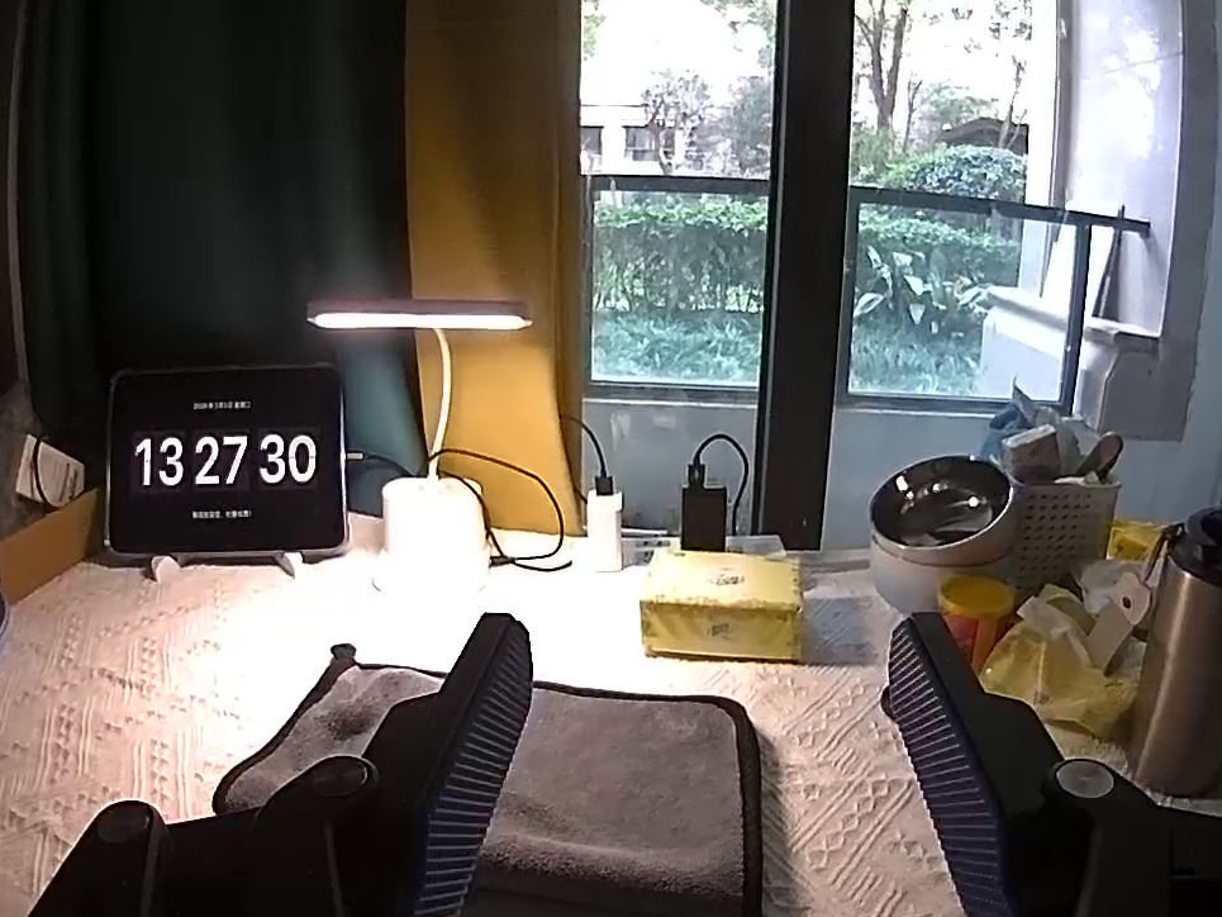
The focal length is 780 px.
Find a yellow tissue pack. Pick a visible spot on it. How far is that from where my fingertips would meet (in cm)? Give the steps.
Where the fingertips would meet: at (717, 636), depth ≈ 12.9 cm
Yellow tissue pack: at (722, 600), depth ≈ 55.0 cm
Forward = object depth - fingertip depth = 55.0 - 12.9 = 42.1 cm
Right of the fingertips ≈ 0.7 cm
Down from the fingertips ≈ 9.2 cm
Distance = √(forward² + right² + down²) = √(42.1² + 0.7² + 9.2²) = 43.1 cm
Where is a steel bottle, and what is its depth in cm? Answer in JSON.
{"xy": [1216, 651], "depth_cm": 35.1}
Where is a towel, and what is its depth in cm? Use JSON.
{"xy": [621, 809], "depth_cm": 38.8}
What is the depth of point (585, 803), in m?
0.391
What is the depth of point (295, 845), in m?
0.067
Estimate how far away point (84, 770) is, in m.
0.333
